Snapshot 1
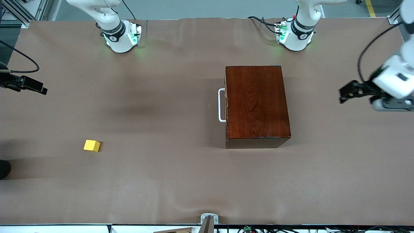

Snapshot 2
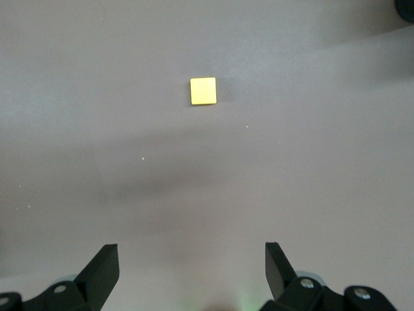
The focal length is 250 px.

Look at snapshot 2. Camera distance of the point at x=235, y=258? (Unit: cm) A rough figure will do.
63
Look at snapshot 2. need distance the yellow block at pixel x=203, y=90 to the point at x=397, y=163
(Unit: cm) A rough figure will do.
46
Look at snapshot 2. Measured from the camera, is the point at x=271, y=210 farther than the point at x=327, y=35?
Yep
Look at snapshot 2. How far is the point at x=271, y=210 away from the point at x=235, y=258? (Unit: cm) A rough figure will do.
16
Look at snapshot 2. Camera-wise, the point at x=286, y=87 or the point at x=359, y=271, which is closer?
point at x=286, y=87
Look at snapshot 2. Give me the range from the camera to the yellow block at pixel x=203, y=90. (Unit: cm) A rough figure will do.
49
